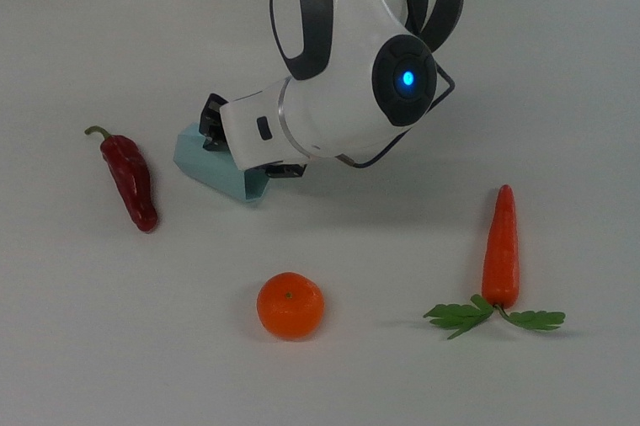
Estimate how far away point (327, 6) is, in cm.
61.5
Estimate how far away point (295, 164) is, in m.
0.851
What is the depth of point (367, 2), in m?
0.612
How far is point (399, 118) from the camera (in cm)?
61.3
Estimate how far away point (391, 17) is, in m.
0.612
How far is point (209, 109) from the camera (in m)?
0.797
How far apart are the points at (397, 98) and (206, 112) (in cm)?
26.7
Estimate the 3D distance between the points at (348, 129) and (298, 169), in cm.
22.2
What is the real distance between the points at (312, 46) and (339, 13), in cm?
3.5
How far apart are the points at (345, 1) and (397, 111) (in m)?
0.099
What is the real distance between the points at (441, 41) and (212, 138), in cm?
29.1
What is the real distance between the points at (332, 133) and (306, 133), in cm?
3.9
